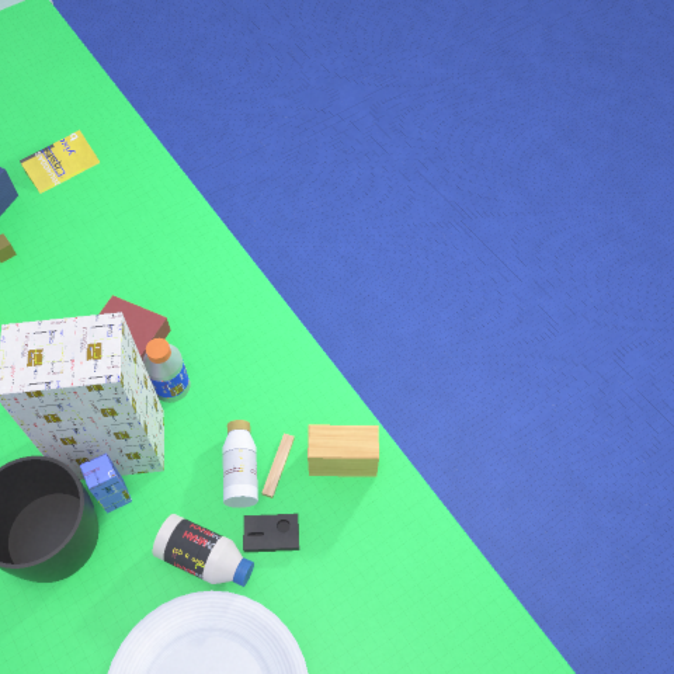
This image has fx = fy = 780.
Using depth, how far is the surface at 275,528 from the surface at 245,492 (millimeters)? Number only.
59
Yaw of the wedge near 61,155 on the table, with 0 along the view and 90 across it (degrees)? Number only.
52
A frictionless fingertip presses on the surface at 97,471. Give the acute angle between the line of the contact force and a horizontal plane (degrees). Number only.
90
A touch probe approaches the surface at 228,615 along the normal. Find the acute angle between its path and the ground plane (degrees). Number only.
81
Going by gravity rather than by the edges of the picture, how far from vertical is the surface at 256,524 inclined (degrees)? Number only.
88
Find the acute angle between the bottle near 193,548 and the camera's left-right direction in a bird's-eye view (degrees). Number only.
23
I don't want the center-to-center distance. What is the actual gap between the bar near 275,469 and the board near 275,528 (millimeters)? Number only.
24
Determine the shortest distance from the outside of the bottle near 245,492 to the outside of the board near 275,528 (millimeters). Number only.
14
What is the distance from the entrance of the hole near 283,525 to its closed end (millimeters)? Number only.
9
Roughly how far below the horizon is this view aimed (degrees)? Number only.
59
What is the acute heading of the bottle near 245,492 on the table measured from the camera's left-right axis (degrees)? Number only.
85
